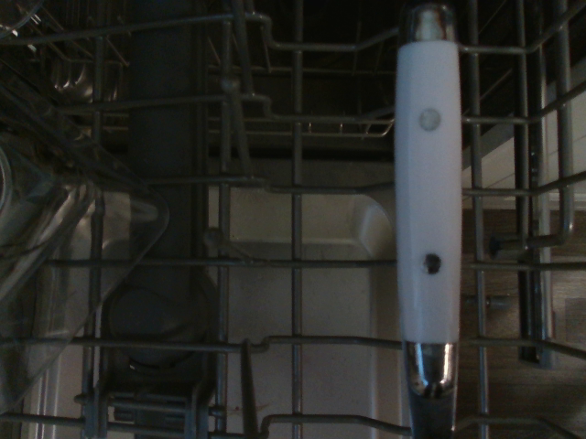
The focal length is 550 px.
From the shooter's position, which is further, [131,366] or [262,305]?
[262,305]

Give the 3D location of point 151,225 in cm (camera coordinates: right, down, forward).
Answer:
(-5.5, 0.4, 21.5)

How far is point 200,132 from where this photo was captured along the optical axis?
23.6 cm

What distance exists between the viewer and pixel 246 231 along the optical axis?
0.570 metres

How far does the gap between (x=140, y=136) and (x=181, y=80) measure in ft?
0.094

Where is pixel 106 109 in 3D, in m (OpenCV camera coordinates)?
(-0.075, -0.042, 0.224)

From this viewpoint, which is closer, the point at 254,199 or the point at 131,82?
the point at 131,82

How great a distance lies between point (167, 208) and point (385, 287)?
1.330ft

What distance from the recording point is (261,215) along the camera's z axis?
57.0 cm

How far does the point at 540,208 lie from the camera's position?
0.272 meters

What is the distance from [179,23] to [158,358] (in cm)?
13.7

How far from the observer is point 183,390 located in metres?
0.223

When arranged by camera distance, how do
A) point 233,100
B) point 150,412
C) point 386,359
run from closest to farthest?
point 233,100
point 150,412
point 386,359

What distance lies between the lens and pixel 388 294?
0.590 meters

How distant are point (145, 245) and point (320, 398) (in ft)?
1.282

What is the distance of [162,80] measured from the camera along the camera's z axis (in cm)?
22.7

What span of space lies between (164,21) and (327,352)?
412 mm

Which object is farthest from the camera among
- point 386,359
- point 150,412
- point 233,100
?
point 386,359

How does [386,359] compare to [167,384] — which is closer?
[167,384]

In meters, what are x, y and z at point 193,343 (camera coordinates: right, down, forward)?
(-0.039, 0.051, 0.219)

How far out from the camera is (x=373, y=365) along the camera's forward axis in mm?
562

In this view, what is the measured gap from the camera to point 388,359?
56.3 centimetres

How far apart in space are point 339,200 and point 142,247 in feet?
1.298
